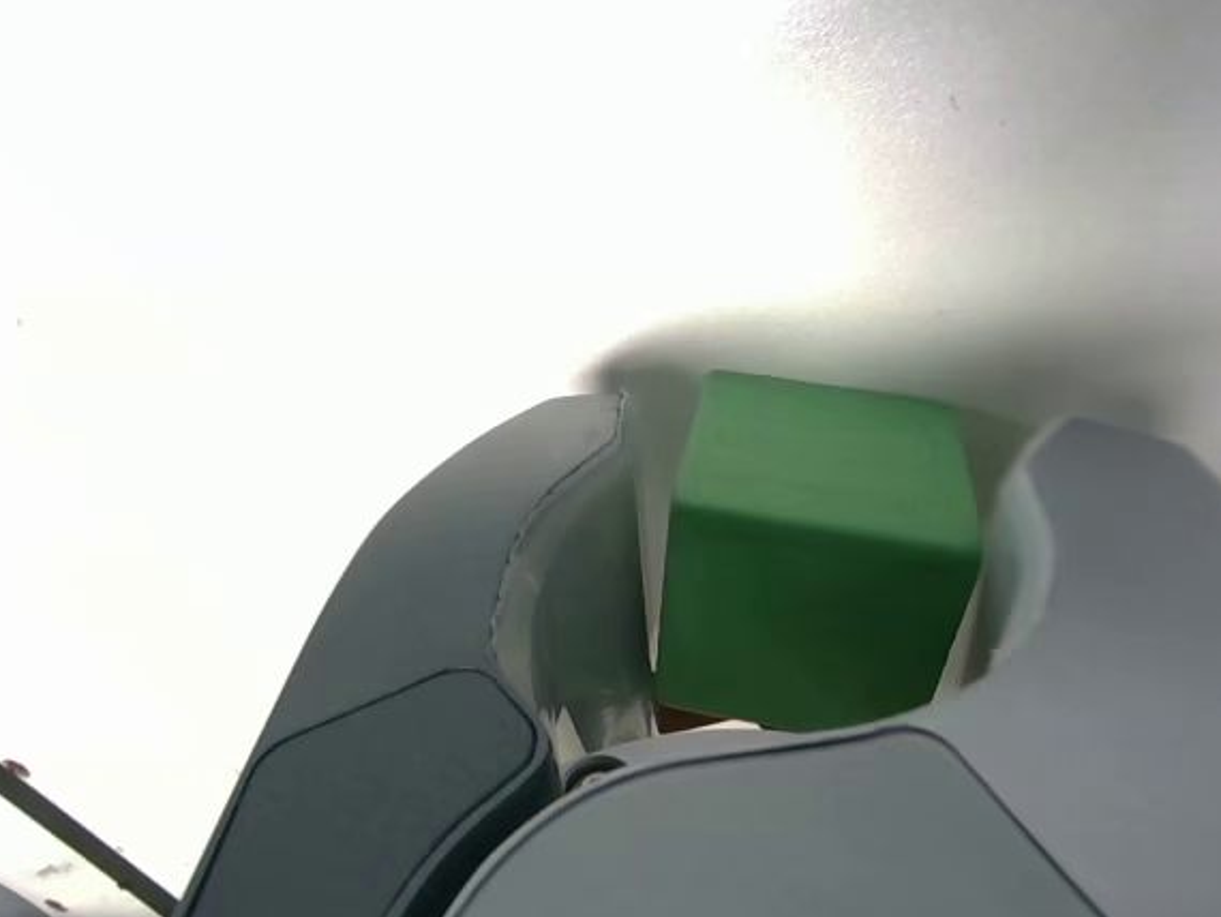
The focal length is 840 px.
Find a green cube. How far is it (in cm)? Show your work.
Pixel: (817, 549)
Edge pixels: (669, 537), (974, 583)
Span in pixels = sqrt((974 - 669)^2 + (583 - 537)^2) = 308 px
True span: about 3.8 cm
Distance from the camera = focal length * true span / span in pixels = 840 * 3.8 / 308 = 10.4 cm
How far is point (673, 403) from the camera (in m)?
0.146
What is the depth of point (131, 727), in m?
0.246
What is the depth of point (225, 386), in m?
0.165
